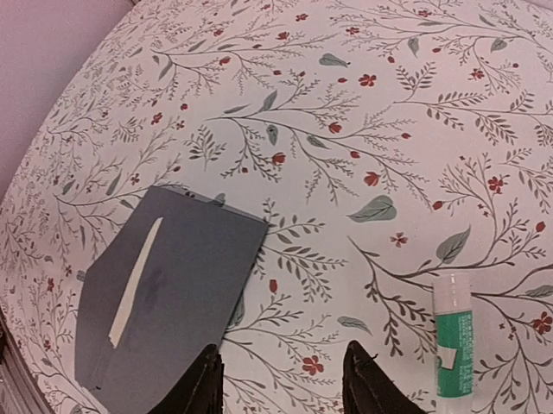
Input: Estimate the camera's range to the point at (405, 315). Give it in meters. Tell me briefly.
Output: 0.168 m or so.
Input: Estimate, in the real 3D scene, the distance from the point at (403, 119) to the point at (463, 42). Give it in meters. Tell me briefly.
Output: About 0.129 m, straight-line.
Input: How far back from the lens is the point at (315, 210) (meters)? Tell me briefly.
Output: The camera is 0.214 m from the point at (315, 210).
